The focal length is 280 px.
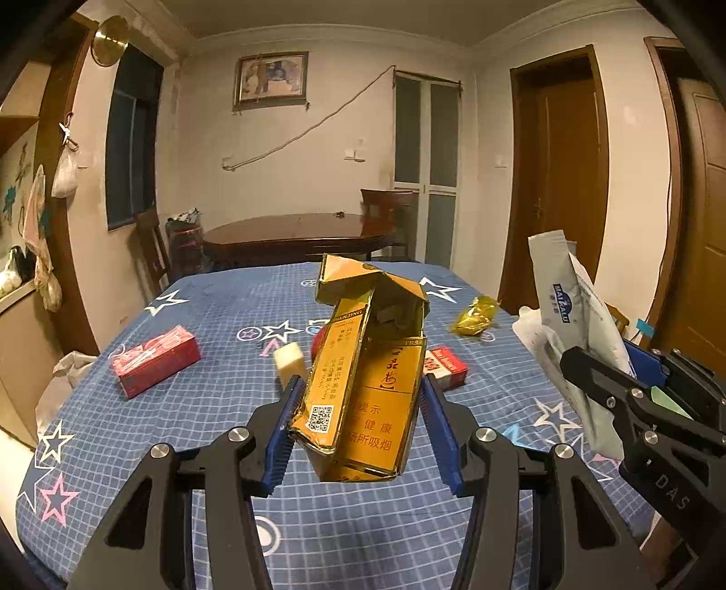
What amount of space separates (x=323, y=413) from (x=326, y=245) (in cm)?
104.2

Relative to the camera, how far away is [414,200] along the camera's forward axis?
2.247 metres

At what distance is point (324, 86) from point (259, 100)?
52.0 centimetres

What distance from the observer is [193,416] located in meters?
0.243

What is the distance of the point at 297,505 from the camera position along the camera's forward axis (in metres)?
0.172

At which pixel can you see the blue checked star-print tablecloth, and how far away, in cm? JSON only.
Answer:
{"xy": [204, 409], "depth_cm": 25.6}

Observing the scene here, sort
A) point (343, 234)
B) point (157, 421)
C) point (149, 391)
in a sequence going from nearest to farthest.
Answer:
1. point (157, 421)
2. point (149, 391)
3. point (343, 234)

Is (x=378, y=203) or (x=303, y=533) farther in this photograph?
(x=378, y=203)

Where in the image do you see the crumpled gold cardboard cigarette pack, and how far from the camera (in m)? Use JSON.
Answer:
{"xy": [363, 386], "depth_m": 0.104}

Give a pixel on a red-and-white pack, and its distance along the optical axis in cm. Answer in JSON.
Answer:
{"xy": [444, 363], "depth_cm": 31.8}

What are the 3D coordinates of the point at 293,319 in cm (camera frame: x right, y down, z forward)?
(-11.5, 1.8, 45.1)

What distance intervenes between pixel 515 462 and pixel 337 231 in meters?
1.268

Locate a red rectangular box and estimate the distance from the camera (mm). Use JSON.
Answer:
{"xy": [156, 361], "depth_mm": 279}

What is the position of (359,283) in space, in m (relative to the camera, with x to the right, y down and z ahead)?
(-0.002, -0.011, 0.115)

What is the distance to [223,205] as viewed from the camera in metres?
1.935

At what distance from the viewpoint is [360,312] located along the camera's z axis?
109 millimetres

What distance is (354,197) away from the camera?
82.29 inches

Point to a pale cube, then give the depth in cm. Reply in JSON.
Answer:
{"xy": [290, 361], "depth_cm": 28.4}

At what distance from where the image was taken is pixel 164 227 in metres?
1.737

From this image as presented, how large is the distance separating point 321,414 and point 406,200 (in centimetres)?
211.4

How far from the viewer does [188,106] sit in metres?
1.494

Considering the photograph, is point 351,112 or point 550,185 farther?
point 351,112
